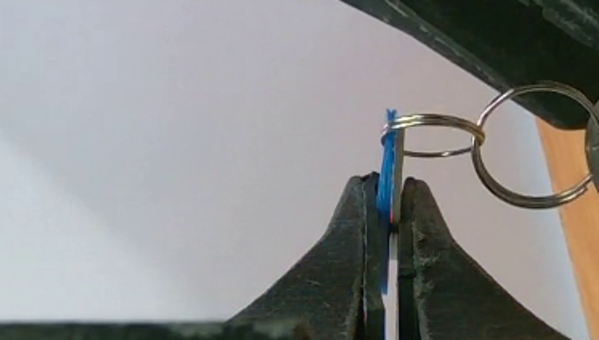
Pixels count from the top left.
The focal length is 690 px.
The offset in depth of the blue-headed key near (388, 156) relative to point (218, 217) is -0.667m.
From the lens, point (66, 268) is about 0.784m away.
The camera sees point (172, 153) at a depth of 0.828m.
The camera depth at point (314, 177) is 0.807m.
